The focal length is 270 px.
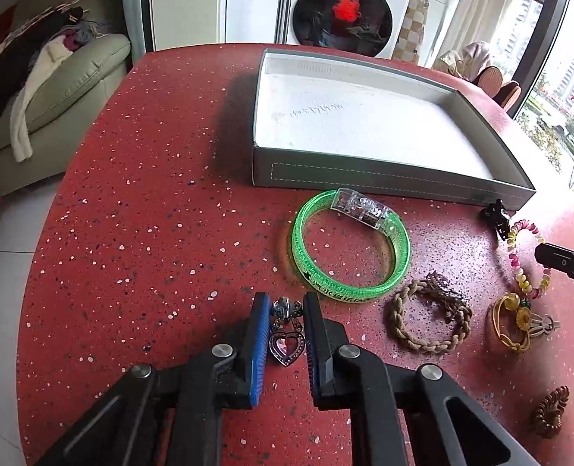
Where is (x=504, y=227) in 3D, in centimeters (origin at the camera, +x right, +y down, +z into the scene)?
(19.7, -0.5, 18.1)

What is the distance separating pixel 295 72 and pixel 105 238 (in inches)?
11.17

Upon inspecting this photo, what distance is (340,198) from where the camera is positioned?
0.562ft

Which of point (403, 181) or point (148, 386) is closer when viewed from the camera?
point (148, 386)

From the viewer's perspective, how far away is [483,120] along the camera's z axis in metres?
0.26

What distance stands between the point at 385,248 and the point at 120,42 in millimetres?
1067

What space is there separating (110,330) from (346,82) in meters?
0.36

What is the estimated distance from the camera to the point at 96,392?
9.7 cm

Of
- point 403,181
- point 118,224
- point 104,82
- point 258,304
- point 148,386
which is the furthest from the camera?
point 104,82

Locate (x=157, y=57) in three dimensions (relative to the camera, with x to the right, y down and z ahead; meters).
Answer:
(-0.214, -0.291, 0.331)

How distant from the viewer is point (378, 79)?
0.980 ft

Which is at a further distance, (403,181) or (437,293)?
(403,181)

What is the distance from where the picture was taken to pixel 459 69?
2.583 ft

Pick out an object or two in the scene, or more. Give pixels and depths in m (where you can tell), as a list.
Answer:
- braided rope bracelet [426,320]
- green bangle [348,256]
- heart pendant [287,344]: 0.118 m
- brown spiral tie [548,411]
- bead [513,320]
- grey tray [370,178]: 0.177 m

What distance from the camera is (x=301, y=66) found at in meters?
0.29

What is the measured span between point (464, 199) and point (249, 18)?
1269 mm

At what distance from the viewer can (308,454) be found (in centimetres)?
9.6

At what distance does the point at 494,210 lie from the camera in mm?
186
